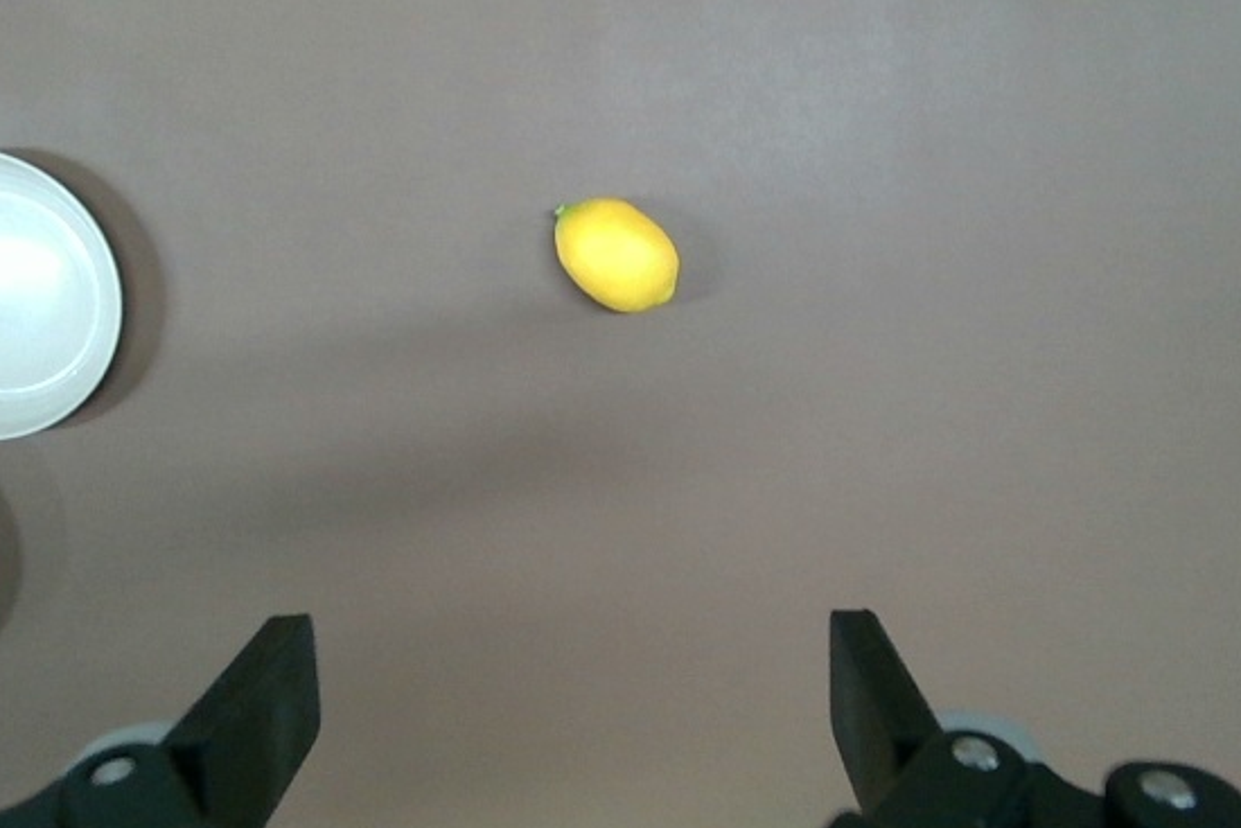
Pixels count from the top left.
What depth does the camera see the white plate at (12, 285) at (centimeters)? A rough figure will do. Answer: 59 cm
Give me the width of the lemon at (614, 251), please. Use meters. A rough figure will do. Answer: 0.08 m
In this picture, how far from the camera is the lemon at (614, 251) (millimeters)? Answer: 554 mm
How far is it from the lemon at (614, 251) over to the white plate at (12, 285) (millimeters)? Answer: 415 mm
